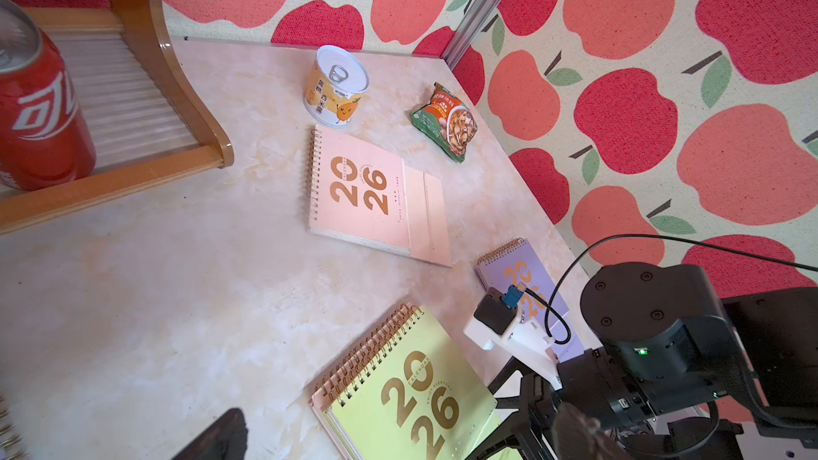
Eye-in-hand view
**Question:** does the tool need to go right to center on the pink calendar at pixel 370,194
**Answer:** No

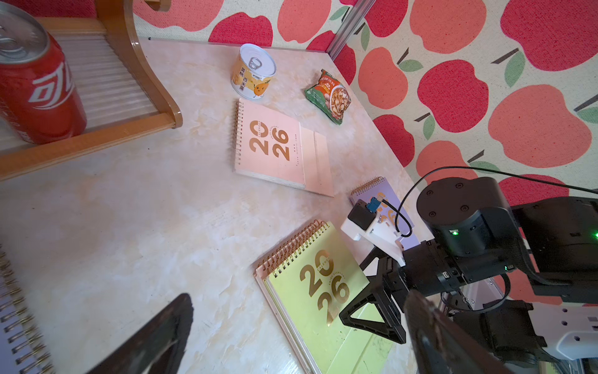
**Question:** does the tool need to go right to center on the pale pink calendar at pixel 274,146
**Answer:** No

